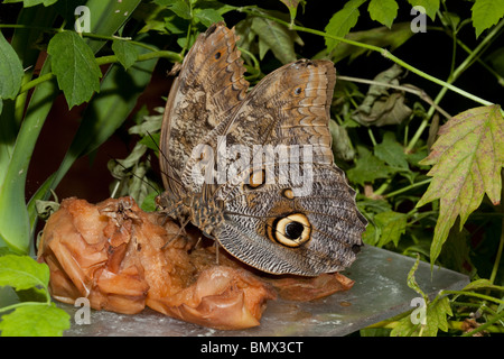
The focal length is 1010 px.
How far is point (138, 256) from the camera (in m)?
0.387
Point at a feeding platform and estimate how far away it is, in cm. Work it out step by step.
Position in the image: (304, 316)
Endpoints: (65, 333), (468, 279)
Size in the image = sqrt((468 - 65)^2 + (333 - 279)^2) = 407 px
Physical size ≈ 16.0 cm
Distance from the camera = focal length * physical size / size in the image = 1010 * 16.0 / 407 = 39.7 cm
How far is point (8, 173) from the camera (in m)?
0.450
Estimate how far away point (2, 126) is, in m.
0.454
